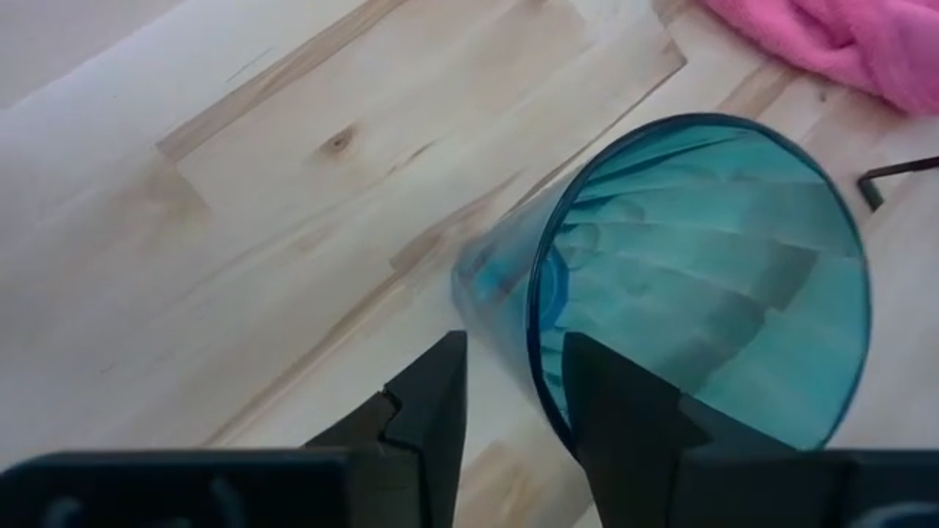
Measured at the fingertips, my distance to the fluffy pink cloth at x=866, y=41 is 34 cm.
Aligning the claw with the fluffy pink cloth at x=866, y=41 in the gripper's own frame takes 23 cm to the right and 9 cm up.
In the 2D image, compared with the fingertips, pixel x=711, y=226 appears higher.
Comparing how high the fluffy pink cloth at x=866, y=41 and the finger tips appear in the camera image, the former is higher.
